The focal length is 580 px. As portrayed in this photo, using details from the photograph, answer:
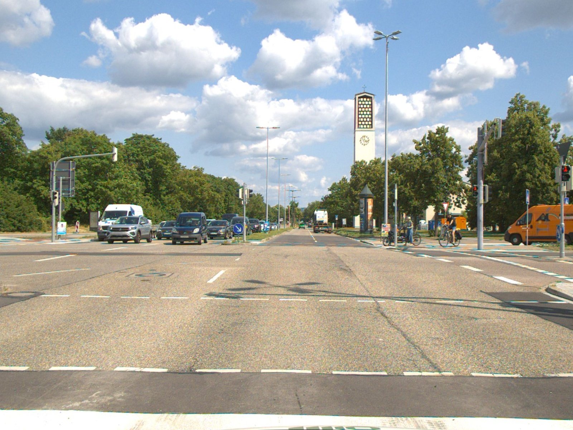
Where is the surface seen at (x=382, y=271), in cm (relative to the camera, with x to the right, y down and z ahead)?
(256, 143, 1531)

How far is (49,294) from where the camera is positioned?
412 inches

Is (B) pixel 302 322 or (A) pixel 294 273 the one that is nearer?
(B) pixel 302 322

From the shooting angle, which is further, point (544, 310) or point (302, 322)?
point (544, 310)

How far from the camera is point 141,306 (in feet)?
30.7

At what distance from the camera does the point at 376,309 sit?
937 cm

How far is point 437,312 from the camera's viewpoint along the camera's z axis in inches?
358

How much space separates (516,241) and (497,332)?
102 ft

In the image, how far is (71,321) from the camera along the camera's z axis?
26.5 ft

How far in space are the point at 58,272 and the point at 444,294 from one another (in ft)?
31.3

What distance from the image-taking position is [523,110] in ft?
185

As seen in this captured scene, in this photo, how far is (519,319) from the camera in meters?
8.50

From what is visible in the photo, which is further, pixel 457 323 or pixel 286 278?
pixel 286 278

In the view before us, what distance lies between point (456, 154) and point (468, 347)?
49.1m

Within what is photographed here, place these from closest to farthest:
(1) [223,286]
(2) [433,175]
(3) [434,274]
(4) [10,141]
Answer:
(1) [223,286] → (3) [434,274] → (2) [433,175] → (4) [10,141]

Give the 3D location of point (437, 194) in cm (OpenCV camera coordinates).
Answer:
(1392, -177, 5284)

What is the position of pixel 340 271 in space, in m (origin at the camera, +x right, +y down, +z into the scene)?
(1.45, 1.43, 15.44)

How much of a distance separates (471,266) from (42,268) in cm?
1200

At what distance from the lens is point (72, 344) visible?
664cm

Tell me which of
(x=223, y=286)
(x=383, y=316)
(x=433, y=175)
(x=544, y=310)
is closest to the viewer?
(x=383, y=316)

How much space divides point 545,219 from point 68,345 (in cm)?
3401

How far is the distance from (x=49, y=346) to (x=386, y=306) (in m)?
5.23

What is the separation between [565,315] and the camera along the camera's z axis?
878cm
